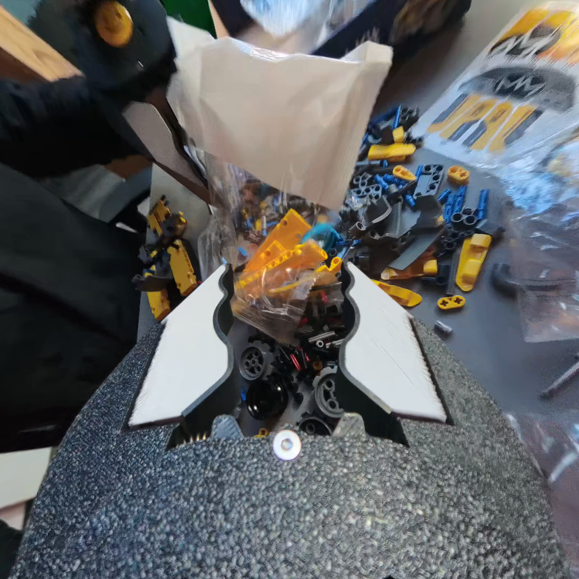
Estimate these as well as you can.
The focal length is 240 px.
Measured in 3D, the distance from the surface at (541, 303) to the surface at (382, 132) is 6.9 inches.
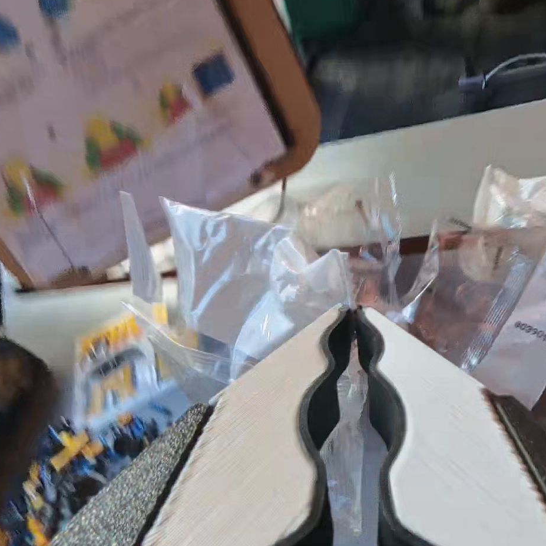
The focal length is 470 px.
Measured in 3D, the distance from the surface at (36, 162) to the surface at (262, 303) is 15.5 inches.
